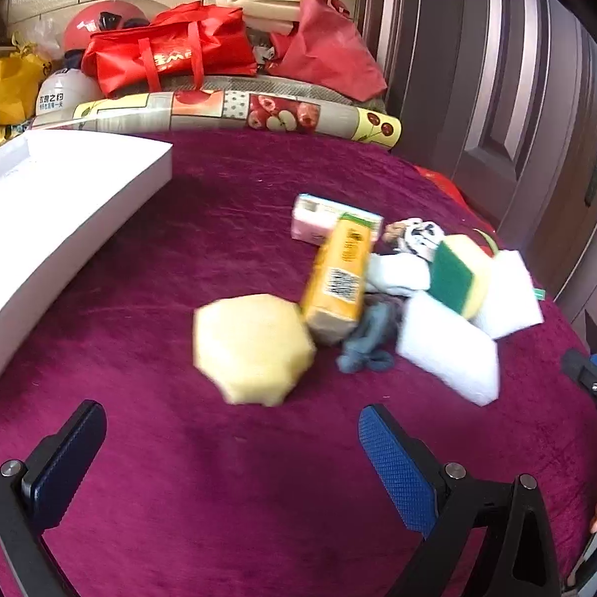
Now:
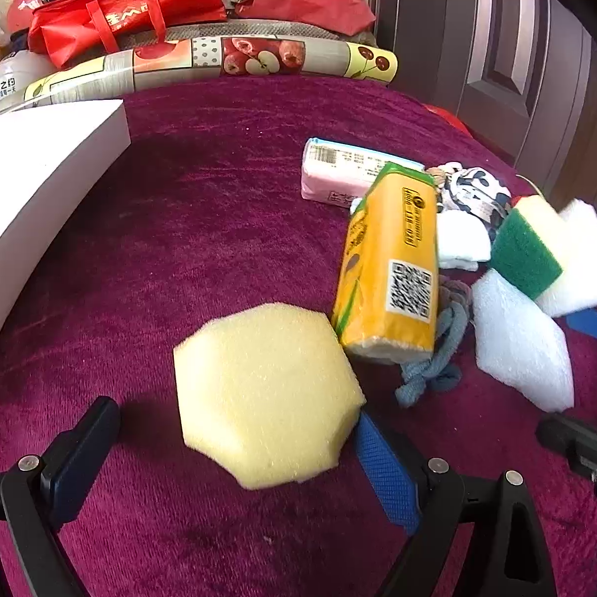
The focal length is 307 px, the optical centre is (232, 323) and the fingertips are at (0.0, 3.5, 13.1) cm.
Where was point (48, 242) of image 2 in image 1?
[103, 242]
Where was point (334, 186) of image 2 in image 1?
[314, 229]
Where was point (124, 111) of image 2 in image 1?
[171, 154]
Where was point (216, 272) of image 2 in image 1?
[224, 277]
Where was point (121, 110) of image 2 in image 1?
[170, 151]
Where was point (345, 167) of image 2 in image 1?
[323, 215]
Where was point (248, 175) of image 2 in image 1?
[254, 216]
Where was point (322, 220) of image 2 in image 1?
[303, 253]
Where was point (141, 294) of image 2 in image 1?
[170, 283]
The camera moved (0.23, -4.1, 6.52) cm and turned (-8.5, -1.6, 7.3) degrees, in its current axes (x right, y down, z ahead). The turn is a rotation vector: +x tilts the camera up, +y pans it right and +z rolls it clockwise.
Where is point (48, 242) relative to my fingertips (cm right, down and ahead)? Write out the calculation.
In image 1: (103, 242)
Lens distortion: too large to triangulate
Depth by eye ~ 15.6 cm
Right of the camera ~ -11.0 cm
Down from the camera ~ -4.8 cm
From the fingertips = (right, down, depth) - fingertips = (-11.0, -4.8, 15.6) - (0.0, 3.5, 13.1) = (-11.0, -8.3, 2.5) cm
Is that point where the fingertips would close? no
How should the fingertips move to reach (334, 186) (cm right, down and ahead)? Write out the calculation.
In image 1: (314, 229)
Lens distortion: too large to triangulate
Depth by eye ~ 15.6 cm
Right of the camera ~ 5.8 cm
Down from the camera ~ -7.8 cm
From the fingertips = (right, down, depth) - fingertips = (5.8, -7.8, 15.6) - (0.0, 3.5, 13.1) = (5.8, -11.3, 2.5) cm
Is that point where the fingertips would close? no
